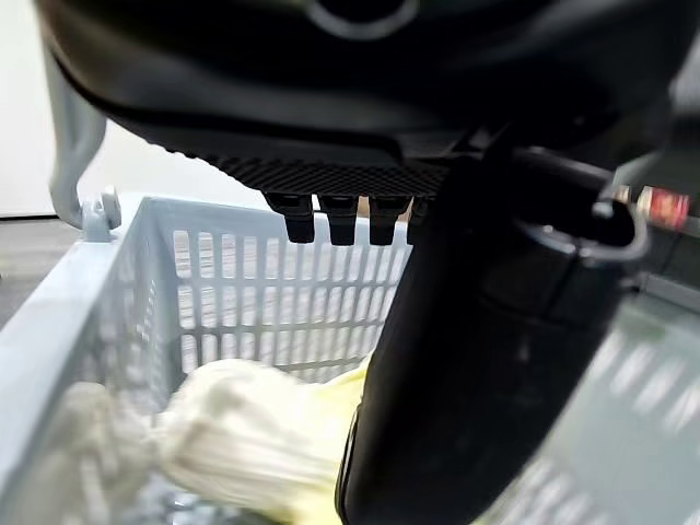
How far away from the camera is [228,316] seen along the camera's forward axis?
261 millimetres

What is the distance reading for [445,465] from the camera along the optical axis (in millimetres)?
64

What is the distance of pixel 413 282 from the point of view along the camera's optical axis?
64 mm

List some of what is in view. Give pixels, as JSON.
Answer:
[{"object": "cabbage", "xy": [241, 436]}]

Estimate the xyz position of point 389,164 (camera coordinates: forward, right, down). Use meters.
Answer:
(0.066, 0.005, -0.022)

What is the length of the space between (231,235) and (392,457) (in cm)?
21.2

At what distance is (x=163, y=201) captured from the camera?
217 mm

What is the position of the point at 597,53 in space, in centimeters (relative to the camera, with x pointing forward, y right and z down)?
(4.5, 3.1, -3.0)

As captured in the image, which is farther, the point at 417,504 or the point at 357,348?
the point at 357,348

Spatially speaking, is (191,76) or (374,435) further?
(374,435)

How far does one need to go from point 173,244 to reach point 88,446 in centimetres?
15.7

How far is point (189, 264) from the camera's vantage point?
23.6cm

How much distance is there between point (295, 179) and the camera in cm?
8.0

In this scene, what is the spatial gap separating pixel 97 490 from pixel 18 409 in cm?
4.6

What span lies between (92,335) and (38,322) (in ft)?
0.048

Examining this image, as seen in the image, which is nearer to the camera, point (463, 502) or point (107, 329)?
point (463, 502)

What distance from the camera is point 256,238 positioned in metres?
0.250

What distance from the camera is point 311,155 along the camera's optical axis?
6.6 centimetres
